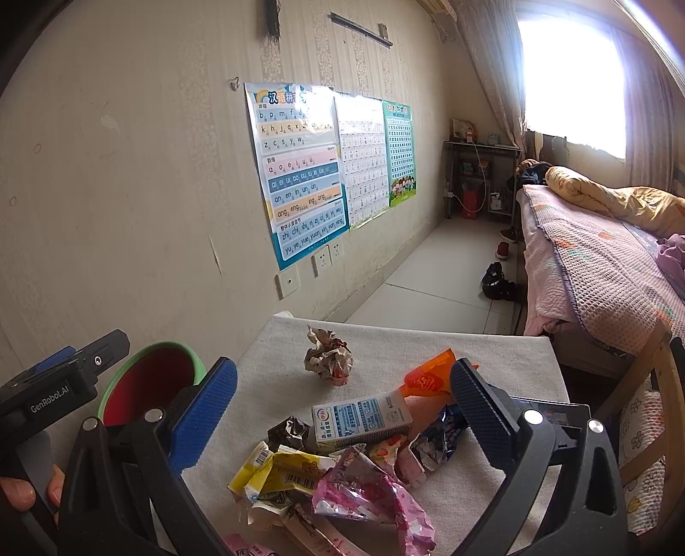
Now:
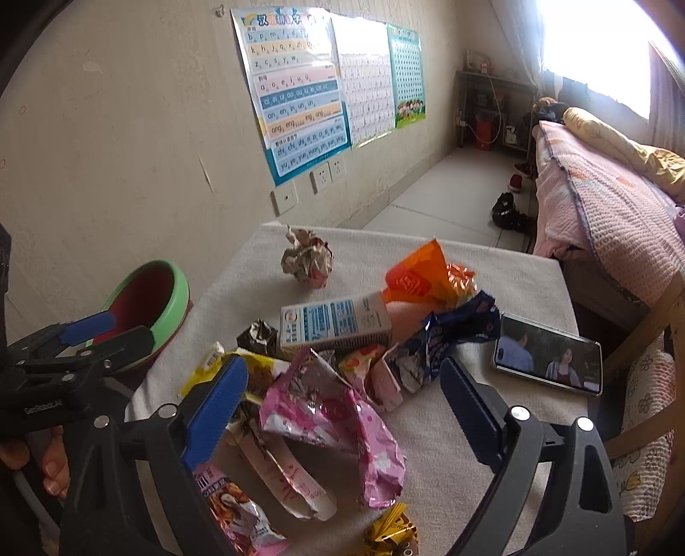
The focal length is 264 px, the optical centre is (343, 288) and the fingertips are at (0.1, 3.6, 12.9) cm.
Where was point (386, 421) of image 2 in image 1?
[413, 495]
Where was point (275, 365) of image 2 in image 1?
[321, 460]
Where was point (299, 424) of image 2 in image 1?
[344, 506]
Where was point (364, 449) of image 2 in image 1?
[402, 519]
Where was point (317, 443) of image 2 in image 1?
[361, 519]
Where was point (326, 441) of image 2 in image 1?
[369, 517]
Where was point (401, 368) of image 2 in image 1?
[421, 452]
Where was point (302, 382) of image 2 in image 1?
[345, 473]
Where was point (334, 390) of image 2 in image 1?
[371, 477]
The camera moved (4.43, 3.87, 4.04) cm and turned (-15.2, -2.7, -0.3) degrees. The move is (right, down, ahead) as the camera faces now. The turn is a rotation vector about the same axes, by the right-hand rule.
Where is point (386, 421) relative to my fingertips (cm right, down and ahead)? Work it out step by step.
In image 1: (413, 495)
Lens distortion: too large to triangulate
Depth ≈ 22.2 cm
Right of the camera ≈ 4.1 cm
Down from the camera ≈ 12.4 cm
From the fingertips = (right, down, depth) − fingertips = (4.1, 12.4, 22.2) − (0.1, 3.6, 12.9) = (4.0, 8.8, 9.3) cm
Between the fingers? no
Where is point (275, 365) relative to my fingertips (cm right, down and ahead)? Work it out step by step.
In image 1: (321, 460)
Lens distortion: large, but it has little effect on this depth
Without the rotation = (321, 460) rotated by (15.2, 2.7, 0.3) degrees = (335, 373)
Disparity in x = 335 − 275 = 60 px
Pixels from centre = 335 − 343 = -8 px
Depth = (focal length × move right − pixels from centre × move ahead) ÷ disparity = (264 × 4.43 − (-8) × 4.04) ÷ 60 = (1169.52 − (-32.32)) ÷ 60 = 1201.84 ÷ 60 = 20.0 cm
Right of the camera ≈ -5.4 cm
Down from the camera ≈ 6.1 cm
From the fingertips = (right, down, depth) − fingertips = (-5.4, 6.1, 20.0) − (0.1, 3.6, 12.9) = (-5.5, 2.5, 7.1) cm
Between the fingers? no
